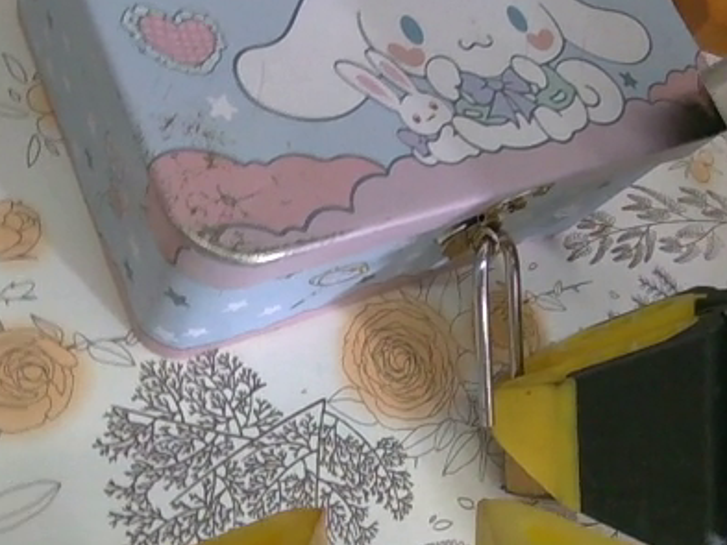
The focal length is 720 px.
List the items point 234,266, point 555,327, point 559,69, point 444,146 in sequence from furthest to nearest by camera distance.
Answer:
point 555,327 > point 559,69 > point 444,146 > point 234,266

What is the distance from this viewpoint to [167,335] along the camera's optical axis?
186 millimetres

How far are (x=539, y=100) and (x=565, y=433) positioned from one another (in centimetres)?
8.4

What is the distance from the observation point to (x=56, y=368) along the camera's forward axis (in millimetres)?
184

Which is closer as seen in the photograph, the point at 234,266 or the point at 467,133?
the point at 234,266

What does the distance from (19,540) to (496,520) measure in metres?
0.131

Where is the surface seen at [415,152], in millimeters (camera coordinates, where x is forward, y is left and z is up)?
(158, -11, 26)

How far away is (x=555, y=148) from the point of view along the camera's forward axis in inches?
6.91

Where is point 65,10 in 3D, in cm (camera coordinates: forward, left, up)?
(15.7, 6.4, 5.7)

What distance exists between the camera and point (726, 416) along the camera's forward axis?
16.4cm

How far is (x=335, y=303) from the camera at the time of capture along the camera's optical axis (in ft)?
0.711

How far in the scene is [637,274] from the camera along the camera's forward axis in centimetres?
27.5

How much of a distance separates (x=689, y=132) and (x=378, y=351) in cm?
11.0

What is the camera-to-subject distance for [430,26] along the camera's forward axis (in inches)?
6.91

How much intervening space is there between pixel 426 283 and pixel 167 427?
0.094m

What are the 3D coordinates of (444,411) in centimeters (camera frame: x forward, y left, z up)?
(22.1, -2.5, -4.3)

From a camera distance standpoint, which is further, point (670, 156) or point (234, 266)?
point (670, 156)

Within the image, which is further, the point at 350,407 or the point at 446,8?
the point at 350,407

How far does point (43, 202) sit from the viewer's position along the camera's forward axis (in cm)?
19.9

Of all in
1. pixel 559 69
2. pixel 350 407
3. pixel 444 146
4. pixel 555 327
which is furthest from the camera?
pixel 555 327

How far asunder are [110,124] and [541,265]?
161 millimetres

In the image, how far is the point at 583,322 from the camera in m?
0.256

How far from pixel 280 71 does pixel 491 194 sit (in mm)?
54
